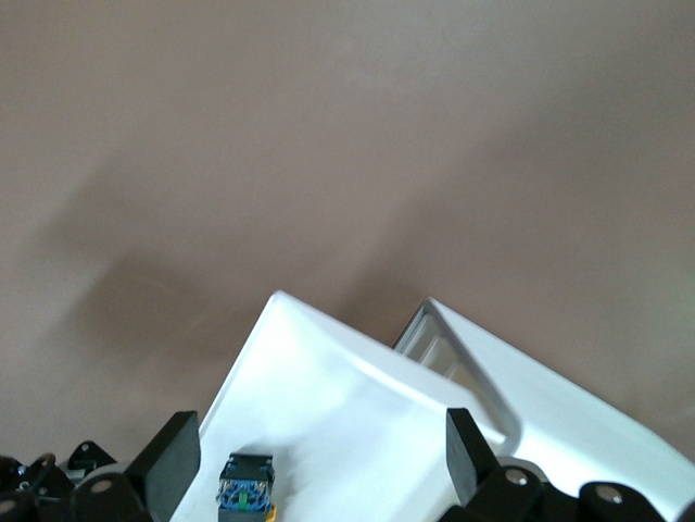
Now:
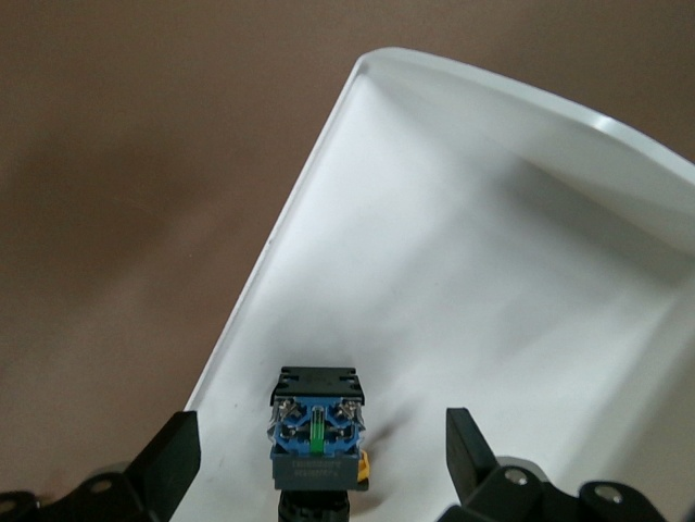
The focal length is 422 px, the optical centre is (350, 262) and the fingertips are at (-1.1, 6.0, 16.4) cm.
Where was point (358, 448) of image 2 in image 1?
[268, 506]
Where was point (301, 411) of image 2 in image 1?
[234, 487]
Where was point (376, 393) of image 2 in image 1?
[287, 469]
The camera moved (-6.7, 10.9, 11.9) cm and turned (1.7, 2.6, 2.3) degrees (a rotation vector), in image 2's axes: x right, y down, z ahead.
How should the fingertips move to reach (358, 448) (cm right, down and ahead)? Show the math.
In image 1: (268, 506)
Lens distortion: small
With the camera's turn undone = (268, 506) rotated by (-1.7, -2.6, -2.3) degrees = (257, 529)
Parallax in x = 257 − 358 = -101 px
Pixels from centre = 257 − 350 = -93 px
Depth = (focal length × move right − pixels from centre × move ahead) / parallax = (422 × (-6.7) − (-93) × 11.9) / (-101) = (-2827.4 − (-1106.7)) / (-101) = -1720.7 / (-101) = 17.0 cm
Right of the camera = (x − centre x) × depth / focal length = (358 − 350) × 17.0 / 422 = 0.3 cm
Down from the camera = (y − centre y) × depth / focal length = (448 − 262) × 17.0 / 422 = 7.5 cm
From the fingertips = (right, down, depth) − fingertips = (0.3, 7.5, 17.0) − (-1.1, 6.0, 16.4) = (1.4, 1.5, 0.6) cm
Would the fingertips close on that exact spot? maybe
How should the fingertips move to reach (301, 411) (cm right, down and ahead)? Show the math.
In image 1: (234, 487)
Lens distortion: small
With the camera's turn undone = (234, 487) rotated by (-1.7, -2.6, -2.3) degrees = (221, 512)
Parallax in y = 512 − 411 = 101 px
Pixels from centre = 512 − 262 = 250 px
Depth = (focal length × move down − pixels from centre × move ahead) / parallax = (422 × 10.9 − 250 × 11.9) / 101 = (4599.8 − 2975) / 101 = 1624.8 / 101 = 16.1 cm
Right of the camera = (x − centre x) × depth / focal length = (301 − 350) × 16.1 / 422 = -1.9 cm
Down from the camera = (y − centre y) × depth / focal length = (411 − 262) × 16.1 / 422 = 5.7 cm
From the fingertips = (right, down, depth) − fingertips = (-1.9, 5.7, 16.1) − (-1.1, 6.0, 16.4) = (-0.8, -0.3, -0.3) cm
Would the fingertips close on that exact spot? yes
